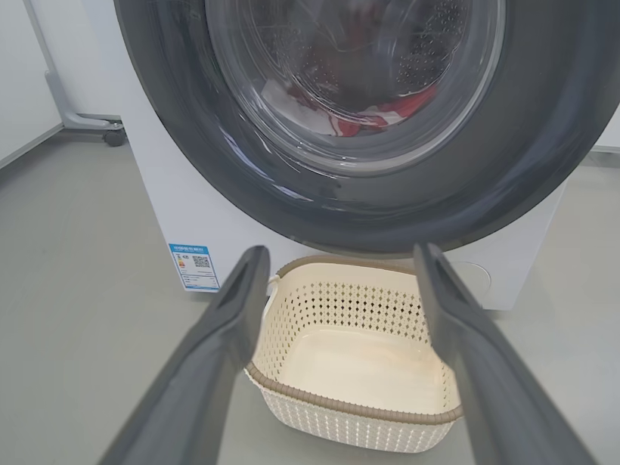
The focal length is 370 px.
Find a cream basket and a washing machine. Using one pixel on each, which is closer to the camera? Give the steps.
Cream basket: pixel (347, 372), depth: about 55.1 cm
Washing machine: pixel (370, 71), depth: about 44.7 cm
Depths: 44.7 < 55.1
Closer: washing machine
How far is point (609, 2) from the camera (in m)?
0.285
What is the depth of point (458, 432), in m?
0.477
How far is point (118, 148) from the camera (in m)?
1.132
